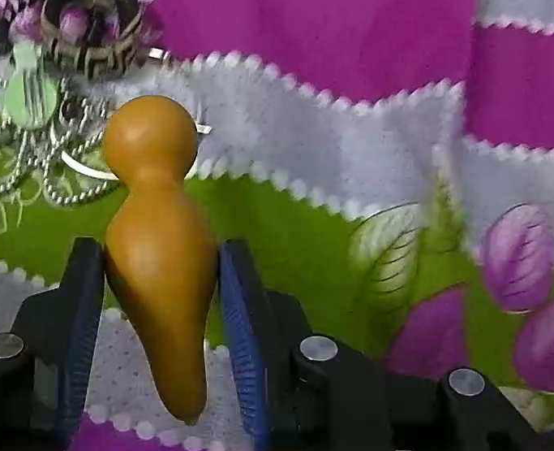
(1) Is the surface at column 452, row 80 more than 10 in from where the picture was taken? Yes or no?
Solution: no
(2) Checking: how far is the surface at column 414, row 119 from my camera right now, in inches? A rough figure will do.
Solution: roughly 7 in
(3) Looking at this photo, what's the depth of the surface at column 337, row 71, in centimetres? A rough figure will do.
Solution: roughly 21 cm
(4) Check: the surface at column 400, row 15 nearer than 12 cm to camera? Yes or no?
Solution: no
